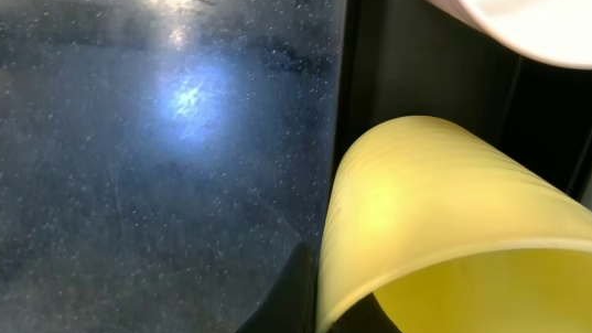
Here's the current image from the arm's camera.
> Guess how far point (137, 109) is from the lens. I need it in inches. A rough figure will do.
6 inches
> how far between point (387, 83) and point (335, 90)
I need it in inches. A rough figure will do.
1 inch
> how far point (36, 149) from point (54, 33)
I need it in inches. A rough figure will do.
2 inches
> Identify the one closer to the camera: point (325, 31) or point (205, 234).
Point (325, 31)
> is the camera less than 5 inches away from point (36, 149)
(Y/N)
N
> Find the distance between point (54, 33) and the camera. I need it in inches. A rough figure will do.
6 inches
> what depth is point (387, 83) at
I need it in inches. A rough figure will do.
6 inches
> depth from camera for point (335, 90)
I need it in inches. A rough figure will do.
6 inches
